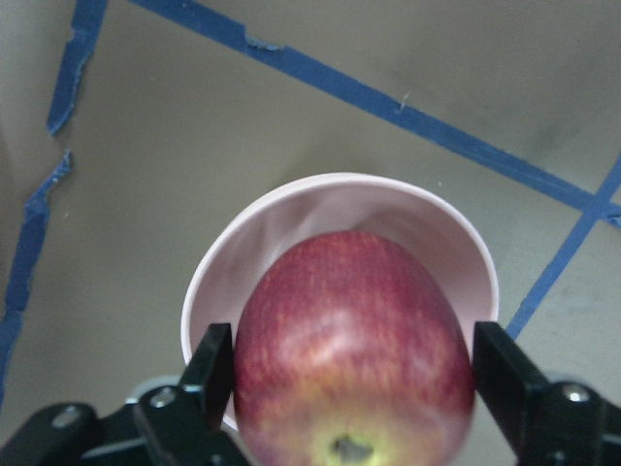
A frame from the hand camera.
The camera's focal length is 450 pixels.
Does the apple at pixel x=354, y=340 lie farther from the camera than the surface at x=39, y=298? (Y/N) -> N
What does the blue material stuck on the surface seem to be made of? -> It seems to be adhesive tape, like painter's or masking tape.
The surface at x=55, y=146 vs the surface at x=474, y=393: is the first one farther from the camera? (Y/N) -> Y
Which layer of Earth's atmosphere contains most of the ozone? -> The stratosphere
Next: the surface at x=348, y=283 or the surface at x=74, y=444, which is closer to the camera? -> the surface at x=74, y=444
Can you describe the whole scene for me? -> Your black gripper fingers are on either side of a red apple with a yellowish patch around its stem end. Behind the apple is a round, pale pink bowl resting on a plain grayish surface. Strips of blue tape run across the surface, and the tape on the left is torn with a gap in it.
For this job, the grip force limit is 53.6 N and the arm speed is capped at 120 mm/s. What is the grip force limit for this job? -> The grip force limit is 53.6 N.
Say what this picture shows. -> A red apple is held between your gripper's black fingers above a pale pink bowl on a grayish surface marked with blue tape.
